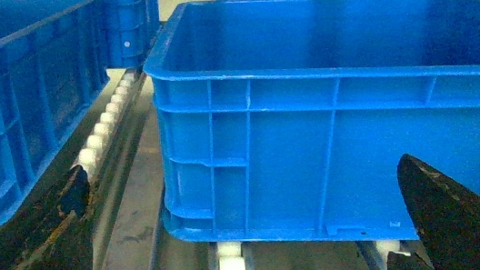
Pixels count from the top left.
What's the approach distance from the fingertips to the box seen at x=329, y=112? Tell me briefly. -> Something like 15.4 centimetres.
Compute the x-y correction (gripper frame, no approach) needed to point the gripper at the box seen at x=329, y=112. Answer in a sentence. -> It's 8.1 centimetres to the right and 8.4 centimetres down in the gripper's frame.
